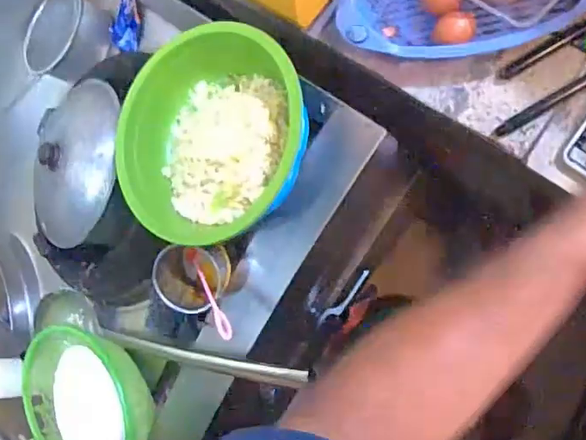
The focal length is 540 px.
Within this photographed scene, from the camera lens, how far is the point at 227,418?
65.7cm

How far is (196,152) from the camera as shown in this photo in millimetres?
615

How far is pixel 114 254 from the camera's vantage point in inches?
29.89

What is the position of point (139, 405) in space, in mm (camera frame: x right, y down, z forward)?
(-221, 239, 669)

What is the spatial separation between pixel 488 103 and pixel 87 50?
0.67 m

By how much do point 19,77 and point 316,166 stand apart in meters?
0.71

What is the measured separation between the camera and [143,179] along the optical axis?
25.15 inches

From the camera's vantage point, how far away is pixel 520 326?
0.33m

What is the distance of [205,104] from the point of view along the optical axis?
2.179ft

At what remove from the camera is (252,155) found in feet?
1.99

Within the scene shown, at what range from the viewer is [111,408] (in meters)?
0.65

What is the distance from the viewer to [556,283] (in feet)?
1.04

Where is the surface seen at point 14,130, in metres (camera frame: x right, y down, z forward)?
(-0.591, -0.169, 0.978)

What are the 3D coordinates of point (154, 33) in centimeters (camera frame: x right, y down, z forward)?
(-25.1, -30.1, 84.5)
